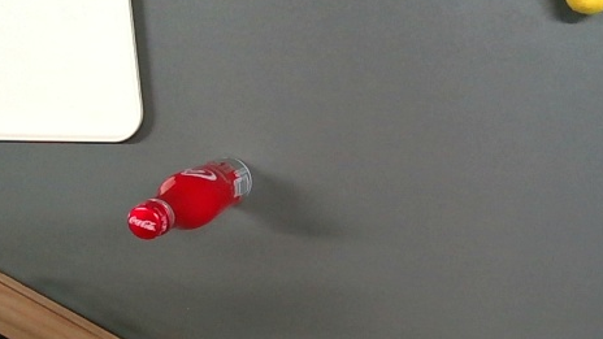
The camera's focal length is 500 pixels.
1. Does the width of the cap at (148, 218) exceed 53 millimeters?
no
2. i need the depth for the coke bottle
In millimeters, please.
416
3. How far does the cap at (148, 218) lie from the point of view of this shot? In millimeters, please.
371
